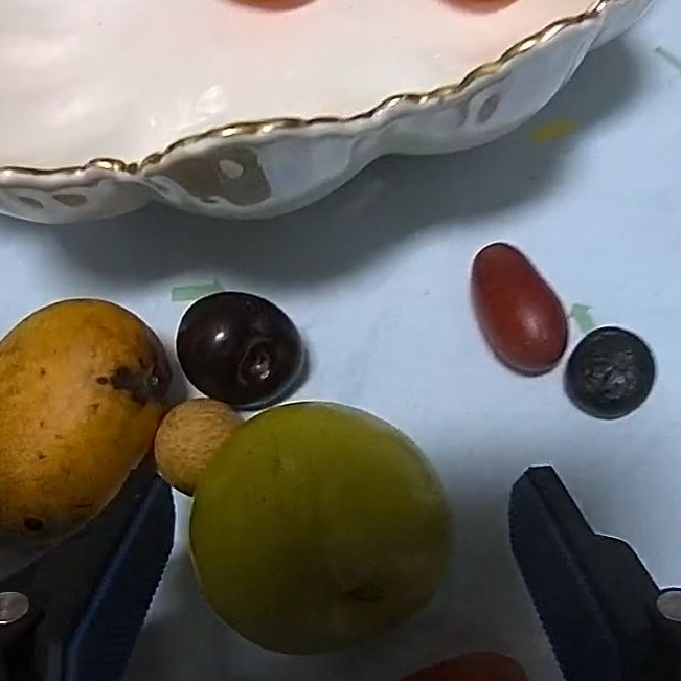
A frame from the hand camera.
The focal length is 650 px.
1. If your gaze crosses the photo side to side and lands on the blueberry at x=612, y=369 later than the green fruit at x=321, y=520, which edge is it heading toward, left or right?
right
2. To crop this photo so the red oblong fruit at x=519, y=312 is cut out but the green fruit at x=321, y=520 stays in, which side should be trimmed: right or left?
right
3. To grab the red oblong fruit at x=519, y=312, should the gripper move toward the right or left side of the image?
right
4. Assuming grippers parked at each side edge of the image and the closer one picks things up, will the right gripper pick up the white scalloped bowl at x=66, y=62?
no
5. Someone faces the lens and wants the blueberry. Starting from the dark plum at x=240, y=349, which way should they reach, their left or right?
left
